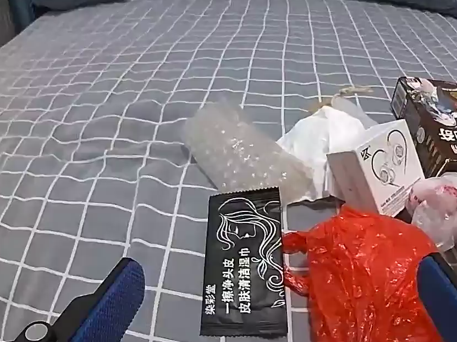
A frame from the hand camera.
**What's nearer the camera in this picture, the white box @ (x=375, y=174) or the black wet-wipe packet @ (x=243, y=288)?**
the black wet-wipe packet

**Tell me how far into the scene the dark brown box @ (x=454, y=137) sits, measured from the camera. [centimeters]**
31.7 centimeters

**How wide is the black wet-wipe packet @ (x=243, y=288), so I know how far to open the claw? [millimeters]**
58 millimeters

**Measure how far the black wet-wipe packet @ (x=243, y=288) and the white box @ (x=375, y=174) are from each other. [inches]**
5.4 inches

